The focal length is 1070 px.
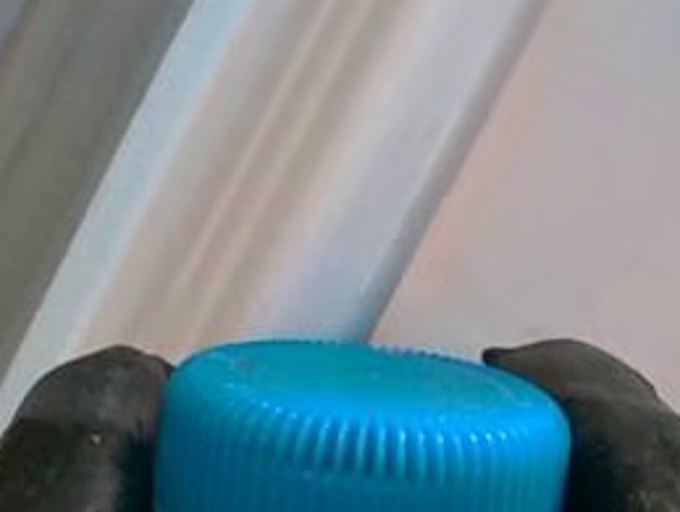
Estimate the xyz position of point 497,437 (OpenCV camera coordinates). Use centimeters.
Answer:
(1.0, 1.2, 7.0)

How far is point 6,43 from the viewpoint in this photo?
0.605 feet

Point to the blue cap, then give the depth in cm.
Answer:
[363,494], 6.6 cm

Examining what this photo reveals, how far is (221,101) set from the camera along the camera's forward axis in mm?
150

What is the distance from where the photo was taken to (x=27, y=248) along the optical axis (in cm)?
16.8

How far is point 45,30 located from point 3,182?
0.028 m

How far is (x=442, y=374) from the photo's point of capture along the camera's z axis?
0.080 meters

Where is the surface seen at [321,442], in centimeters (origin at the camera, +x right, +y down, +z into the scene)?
(-0.1, 1.2, 6.7)

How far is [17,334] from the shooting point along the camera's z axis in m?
0.164

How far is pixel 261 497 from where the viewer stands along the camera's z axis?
0.068m

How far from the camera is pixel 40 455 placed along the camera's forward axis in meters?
0.069

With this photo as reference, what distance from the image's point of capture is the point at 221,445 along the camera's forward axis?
7.0 centimetres

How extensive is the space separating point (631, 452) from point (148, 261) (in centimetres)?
9.3
